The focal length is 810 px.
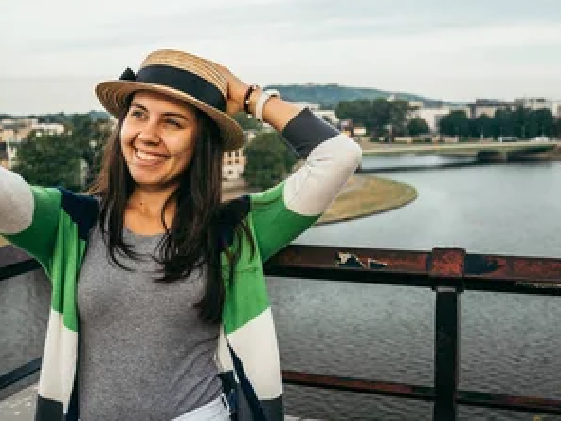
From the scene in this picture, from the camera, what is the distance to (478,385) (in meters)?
16.9

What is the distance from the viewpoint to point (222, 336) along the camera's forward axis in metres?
1.81

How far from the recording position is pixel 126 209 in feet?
6.10

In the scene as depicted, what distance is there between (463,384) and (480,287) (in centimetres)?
1558

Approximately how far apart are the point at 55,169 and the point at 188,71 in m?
52.5

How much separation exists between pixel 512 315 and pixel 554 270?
2133 centimetres

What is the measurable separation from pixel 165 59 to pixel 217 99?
15cm

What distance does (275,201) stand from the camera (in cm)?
192

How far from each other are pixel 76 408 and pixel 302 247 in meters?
0.73

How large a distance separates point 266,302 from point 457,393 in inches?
23.8

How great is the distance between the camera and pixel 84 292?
68.6 inches

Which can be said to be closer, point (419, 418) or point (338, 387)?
point (338, 387)

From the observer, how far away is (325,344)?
2092cm

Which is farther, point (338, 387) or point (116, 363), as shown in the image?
point (338, 387)

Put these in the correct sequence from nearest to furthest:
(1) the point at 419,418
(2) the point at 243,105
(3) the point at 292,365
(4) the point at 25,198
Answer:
(4) the point at 25,198 → (2) the point at 243,105 → (1) the point at 419,418 → (3) the point at 292,365

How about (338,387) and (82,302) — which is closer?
(82,302)

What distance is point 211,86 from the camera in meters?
1.83

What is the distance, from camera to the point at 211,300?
1.74 m

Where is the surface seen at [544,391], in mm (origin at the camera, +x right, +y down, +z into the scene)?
(5405, 3698, 16601)

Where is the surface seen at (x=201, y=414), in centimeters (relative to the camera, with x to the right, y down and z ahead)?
(-17, 44, 173)

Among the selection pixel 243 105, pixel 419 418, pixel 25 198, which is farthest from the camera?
pixel 419 418

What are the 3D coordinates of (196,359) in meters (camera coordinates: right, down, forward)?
(-0.18, 0.33, 1.77)

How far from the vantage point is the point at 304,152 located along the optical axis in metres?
1.98
